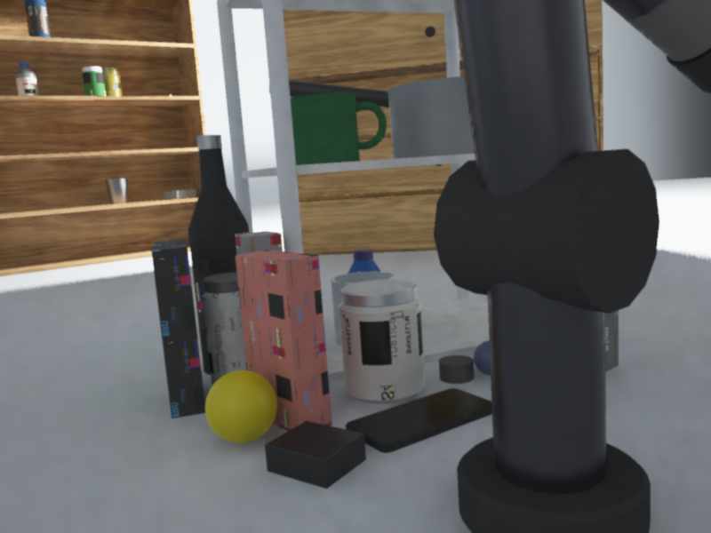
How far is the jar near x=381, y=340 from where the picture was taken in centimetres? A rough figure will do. 65 cm.
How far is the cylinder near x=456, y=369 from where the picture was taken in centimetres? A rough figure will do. 70 cm.
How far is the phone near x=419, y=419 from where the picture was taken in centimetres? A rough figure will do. 59 cm.
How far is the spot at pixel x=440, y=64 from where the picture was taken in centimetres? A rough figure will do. 166 cm.
